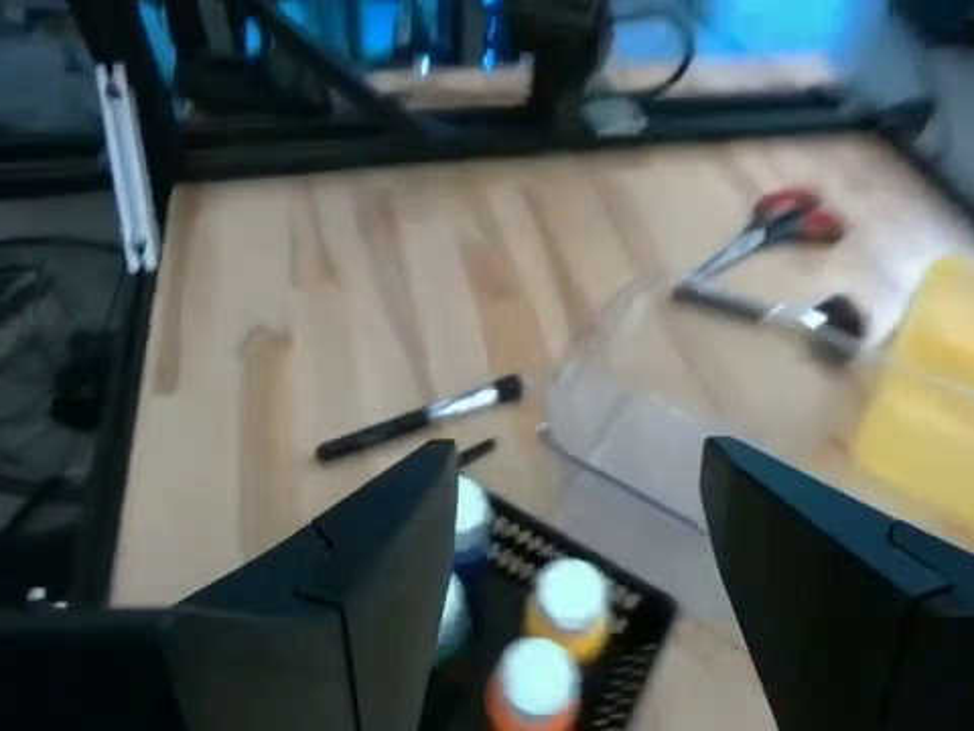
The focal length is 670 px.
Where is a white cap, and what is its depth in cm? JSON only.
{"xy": [538, 667], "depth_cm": 24.1}
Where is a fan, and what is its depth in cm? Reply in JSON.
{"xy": [1, 311], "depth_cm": 94.9}
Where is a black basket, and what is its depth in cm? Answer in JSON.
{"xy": [528, 545], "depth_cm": 34.1}
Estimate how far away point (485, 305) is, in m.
0.507
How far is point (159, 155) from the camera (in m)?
0.541
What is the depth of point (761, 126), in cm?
69.6
